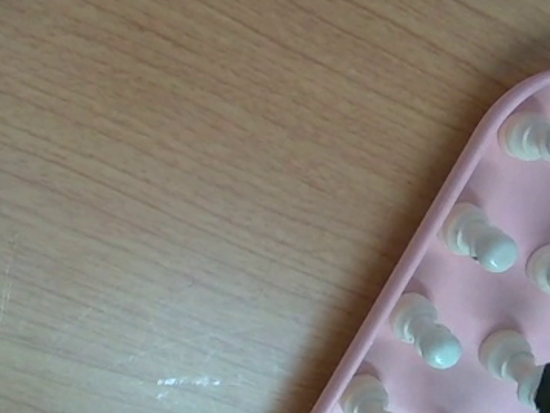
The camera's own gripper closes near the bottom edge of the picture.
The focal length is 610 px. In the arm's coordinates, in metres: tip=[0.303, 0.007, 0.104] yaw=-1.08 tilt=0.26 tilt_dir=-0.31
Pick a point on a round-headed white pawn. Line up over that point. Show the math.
Round-headed white pawn: at (529, 138)
Going straight down, the gripper lands at: (200, 220)
Offset right in the picture ≈ 0.097 m
Offset up in the picture ≈ 0.024 m
Picture right, in the arm's axes = (cos(yaw), sin(yaw)) = (cos(-1.08), sin(-1.08)) = (0.471, -0.882)
Picture up, in the arm's axes = (-sin(yaw), cos(yaw)) = (0.882, 0.471)
Move = offset right × picture right + offset up × picture up = 0.097 × (0.471, -0.882) + 0.024 × (0.882, 0.471) = (0.067, -0.074) m
Goal = tip + move = (0.303, 0.007) + (0.067, -0.074) = (0.370, -0.067) m
Length of the move = √(0.067² + (-0.074)²) = 0.100 m
Lined up before moving (within 0.02 m)? 0.100 ≥ 0.02, so no
